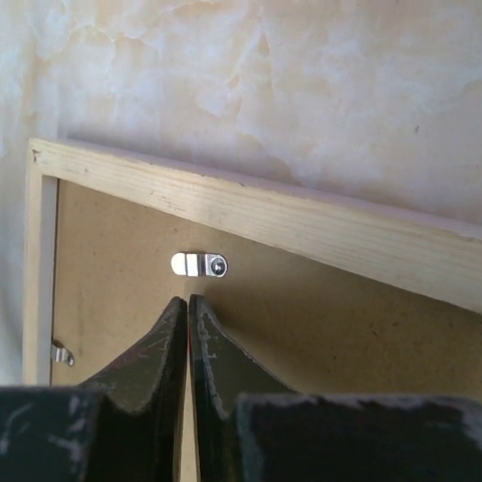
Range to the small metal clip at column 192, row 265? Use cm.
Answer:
Close to 15.3 cm.
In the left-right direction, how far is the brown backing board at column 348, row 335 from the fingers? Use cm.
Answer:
4.6 cm right or so.
